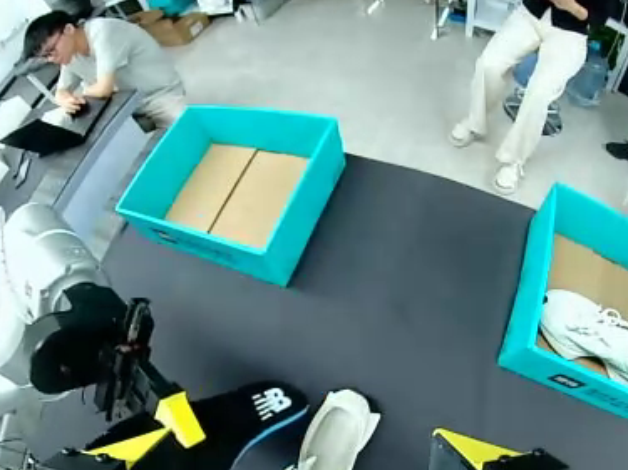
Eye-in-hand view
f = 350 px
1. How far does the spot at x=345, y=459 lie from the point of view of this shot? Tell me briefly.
The distance from the camera to the spot at x=345, y=459 is 40.0 cm.
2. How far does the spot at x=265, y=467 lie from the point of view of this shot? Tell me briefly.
The distance from the camera to the spot at x=265, y=467 is 48.5 cm.
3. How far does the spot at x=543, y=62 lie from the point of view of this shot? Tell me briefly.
The distance from the camera to the spot at x=543, y=62 is 112.8 cm.
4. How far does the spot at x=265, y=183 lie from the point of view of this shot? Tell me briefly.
The distance from the camera to the spot at x=265, y=183 is 76.2 cm.
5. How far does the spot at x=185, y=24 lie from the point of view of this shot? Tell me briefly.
The distance from the camera to the spot at x=185, y=24 is 278.0 cm.
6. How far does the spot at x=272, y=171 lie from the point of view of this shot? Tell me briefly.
The distance from the camera to the spot at x=272, y=171 is 77.4 cm.
